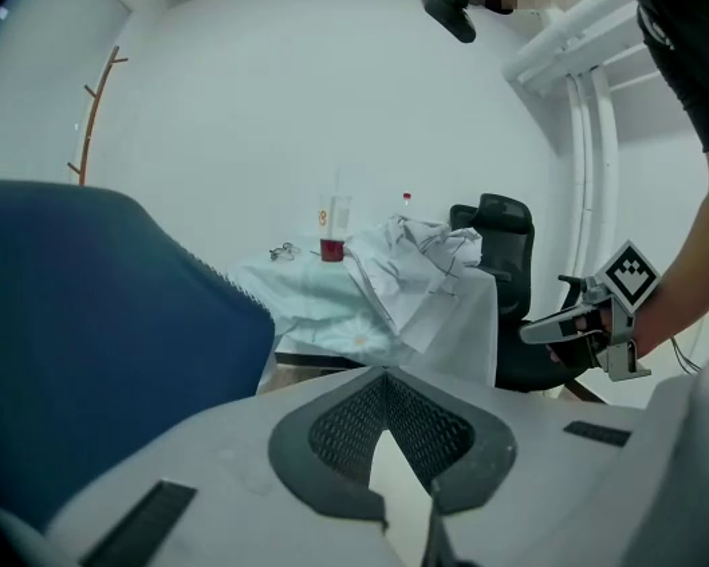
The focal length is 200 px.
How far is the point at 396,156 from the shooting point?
85.6cm

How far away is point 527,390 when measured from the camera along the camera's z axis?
0.446 meters

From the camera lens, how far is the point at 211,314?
0.208 meters

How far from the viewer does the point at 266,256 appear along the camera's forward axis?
0.433 metres

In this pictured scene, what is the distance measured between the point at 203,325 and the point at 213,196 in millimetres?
993

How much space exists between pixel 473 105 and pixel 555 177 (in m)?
0.776

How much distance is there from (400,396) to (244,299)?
9.04 inches

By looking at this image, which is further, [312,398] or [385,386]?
[385,386]

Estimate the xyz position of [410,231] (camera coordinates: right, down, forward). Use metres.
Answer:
(0.138, -0.130, 0.476)

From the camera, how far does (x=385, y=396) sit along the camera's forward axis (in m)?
0.101

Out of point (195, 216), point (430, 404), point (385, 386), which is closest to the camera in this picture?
point (430, 404)

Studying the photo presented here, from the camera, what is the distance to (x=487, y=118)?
79.3cm

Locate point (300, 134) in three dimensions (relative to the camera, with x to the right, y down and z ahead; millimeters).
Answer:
(-272, -700, 817)

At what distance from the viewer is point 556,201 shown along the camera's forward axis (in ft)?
3.027

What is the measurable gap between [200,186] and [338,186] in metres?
0.722

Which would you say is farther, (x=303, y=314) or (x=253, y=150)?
(x=253, y=150)

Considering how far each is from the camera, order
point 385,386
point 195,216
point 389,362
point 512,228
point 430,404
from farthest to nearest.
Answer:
point 195,216 → point 512,228 → point 389,362 → point 385,386 → point 430,404

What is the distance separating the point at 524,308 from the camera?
2.779 feet

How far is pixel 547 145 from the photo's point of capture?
82.4 cm

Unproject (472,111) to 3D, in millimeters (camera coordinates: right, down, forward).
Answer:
(634, -956, 785)

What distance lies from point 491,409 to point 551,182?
166.7cm

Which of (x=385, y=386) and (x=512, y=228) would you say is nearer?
(x=385, y=386)

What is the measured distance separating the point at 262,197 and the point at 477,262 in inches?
37.43
